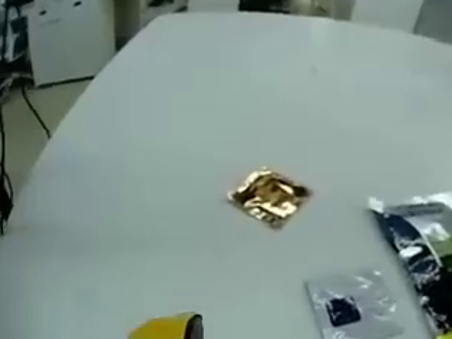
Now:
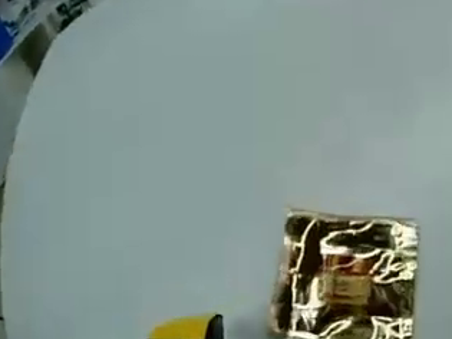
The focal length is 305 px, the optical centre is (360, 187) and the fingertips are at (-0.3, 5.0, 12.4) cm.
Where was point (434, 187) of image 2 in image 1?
[332, 187]
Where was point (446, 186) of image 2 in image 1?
[339, 189]
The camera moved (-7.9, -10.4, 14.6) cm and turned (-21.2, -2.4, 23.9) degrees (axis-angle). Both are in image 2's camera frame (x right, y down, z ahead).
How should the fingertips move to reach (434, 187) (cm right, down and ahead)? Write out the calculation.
Same point in image 1: (332, 187)
Lens distortion: small
Corrected for the turn = (332, 187) rotated by (21.2, 2.4, -23.9) degrees = (321, 82)
Shift in x = 321 - 434 = -113 px
Pixels from centre = 321 - 360 = -39 px
Depth = (focal length * move right - pixels from centre * move ahead) / shift = (305 * (-7.9) - (-39) * 14.6) / (-113) = (-2409.5 - (-569.4)) / (-113) = -1840.1 / (-113) = 16.3 cm
Right of the camera = (x - centre x) * depth / focal length = (434 - 360) * 16.3 / 305 = 4.0 cm
Down from the camera = (y - centre y) * depth / focal length = (187 - 187) * 16.3 / 305 = 0.0 cm
Offset = (right, down, depth) - fingertips = (4.0, 0.0, 16.3) - (-0.3, 5.0, 12.4) = (4.3, -5.0, 3.9) cm
Between the fingers? no
